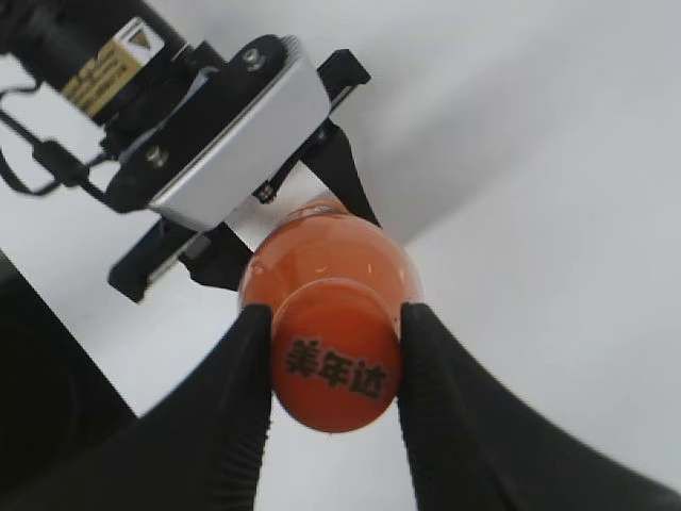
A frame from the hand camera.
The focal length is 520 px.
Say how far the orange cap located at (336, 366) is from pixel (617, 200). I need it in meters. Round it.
That's roughly 0.30 m.
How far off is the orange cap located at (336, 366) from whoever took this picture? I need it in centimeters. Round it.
It's 11 cm away.
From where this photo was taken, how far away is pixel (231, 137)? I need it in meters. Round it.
0.17 m, roughly.
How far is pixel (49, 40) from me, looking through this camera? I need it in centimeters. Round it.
20 cm or so.
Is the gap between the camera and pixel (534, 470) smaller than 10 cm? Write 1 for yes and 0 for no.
1
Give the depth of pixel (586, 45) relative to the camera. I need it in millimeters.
I'd estimate 331 mm.
